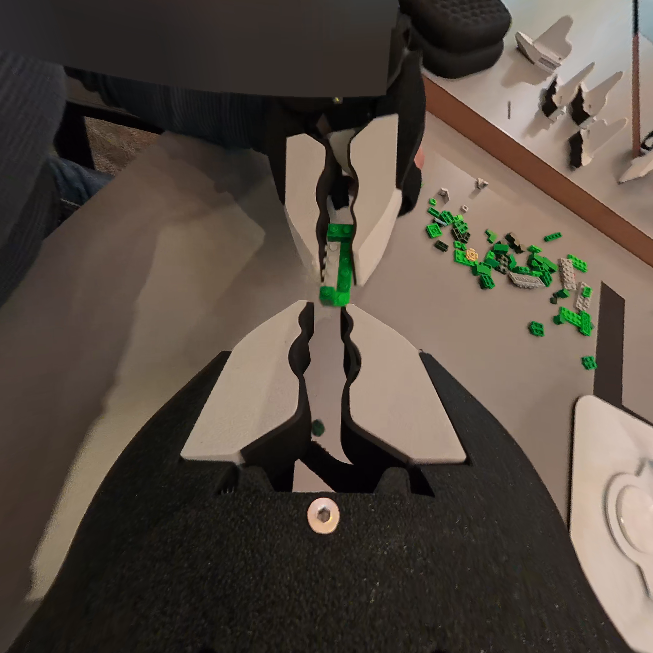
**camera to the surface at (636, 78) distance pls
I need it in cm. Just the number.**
57.8

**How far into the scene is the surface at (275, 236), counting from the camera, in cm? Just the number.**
27.5

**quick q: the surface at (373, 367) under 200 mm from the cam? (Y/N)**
Y

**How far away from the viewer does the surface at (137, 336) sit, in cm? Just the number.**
21.6

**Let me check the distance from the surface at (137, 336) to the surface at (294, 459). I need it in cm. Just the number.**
20.1

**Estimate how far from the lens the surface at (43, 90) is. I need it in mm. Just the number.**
161

